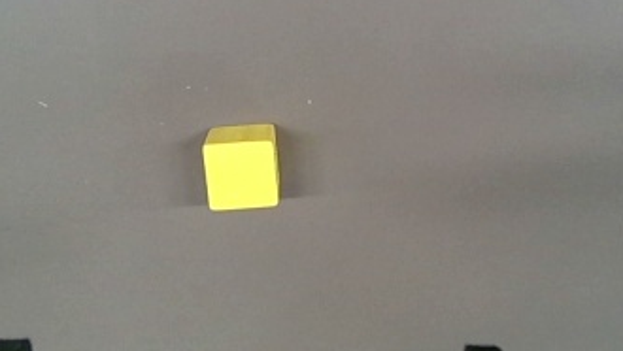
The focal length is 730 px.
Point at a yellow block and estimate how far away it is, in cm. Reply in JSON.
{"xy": [236, 151], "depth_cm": 50.5}
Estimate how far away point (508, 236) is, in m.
0.58
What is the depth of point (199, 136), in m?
0.56
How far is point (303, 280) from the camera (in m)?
0.58
